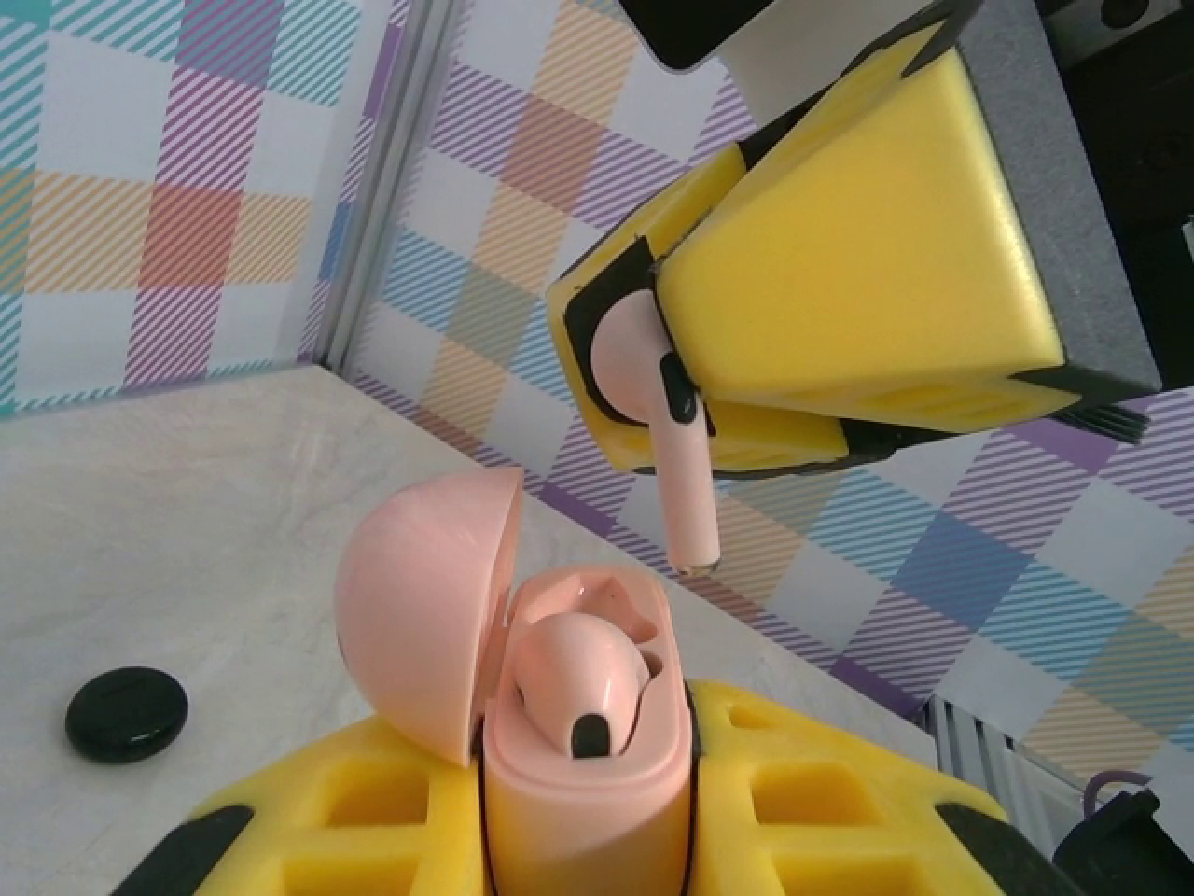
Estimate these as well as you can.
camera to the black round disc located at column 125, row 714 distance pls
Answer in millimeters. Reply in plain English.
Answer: The estimated depth of the black round disc located at column 125, row 714 from the camera is 336 mm.
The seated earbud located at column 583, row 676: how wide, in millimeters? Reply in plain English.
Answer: To grasp the seated earbud located at column 583, row 676, the gripper must open about 12 mm.
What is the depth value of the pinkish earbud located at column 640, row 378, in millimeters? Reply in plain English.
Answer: The pinkish earbud located at column 640, row 378 has a depth from the camera of 79 mm.
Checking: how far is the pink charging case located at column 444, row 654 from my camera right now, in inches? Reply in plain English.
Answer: From where the picture was taken, the pink charging case located at column 444, row 654 is about 2.4 in away.
